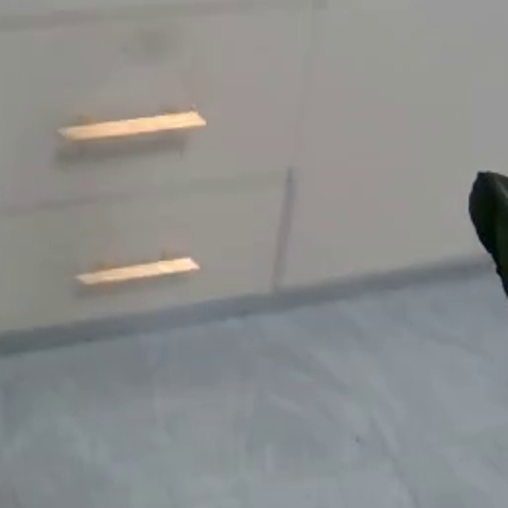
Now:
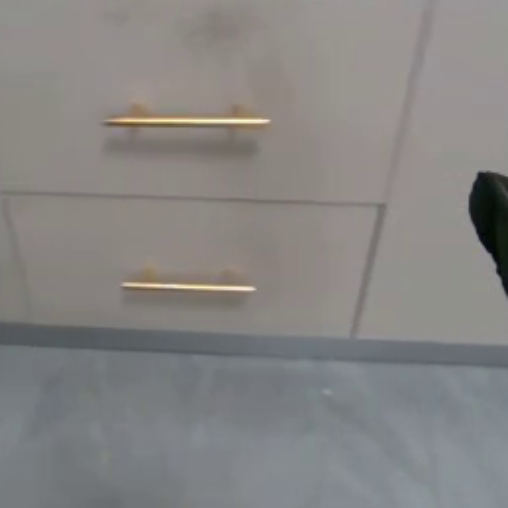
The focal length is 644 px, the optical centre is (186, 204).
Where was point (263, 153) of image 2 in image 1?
[197, 146]
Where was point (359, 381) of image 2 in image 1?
[285, 326]
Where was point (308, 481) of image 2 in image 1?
[263, 417]
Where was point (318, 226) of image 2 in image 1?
[239, 200]
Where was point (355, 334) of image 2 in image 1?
[277, 287]
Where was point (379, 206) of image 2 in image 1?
[288, 175]
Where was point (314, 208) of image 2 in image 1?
[236, 186]
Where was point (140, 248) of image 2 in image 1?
[85, 245]
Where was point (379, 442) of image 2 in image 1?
[311, 372]
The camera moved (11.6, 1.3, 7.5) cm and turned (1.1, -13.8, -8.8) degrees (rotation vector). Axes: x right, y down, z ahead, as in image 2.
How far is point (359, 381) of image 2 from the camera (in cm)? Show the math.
Match in image 1: (285, 326)
Lens distortion: small
Without the rotation = (285, 326) rotated by (-1.1, 13.8, 8.8) degrees = (430, 375)
Shift in x = 430 − 359 = 71 px
Pixels from centre = 430 − 186 = 244 px
Depth = (focal length × move right − pixels from centre × move ahead) / shift = (644 × 11.6 − 244 × 7.5) / 71 = (7470.4 − 1830) / 71 = 5640.4 / 71 = 79.4 cm
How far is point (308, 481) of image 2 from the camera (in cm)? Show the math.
Match in image 1: (263, 417)
Lens distortion: small
Without the rotation = (263, 417) rotated by (-1.1, 13.8, 8.8) degrees = (391, 465)
Shift in x = 391 − 308 = 83 px
Pixels from centre = 391 − 186 = 205 px
Depth = (focal length × move right − pixels from centre × move ahead) / shift = (644 × 11.6 − 205 × 7.5) / 83 = (7470.4 − 1537.5) / 83 = 5932.9 / 83 = 71.5 cm
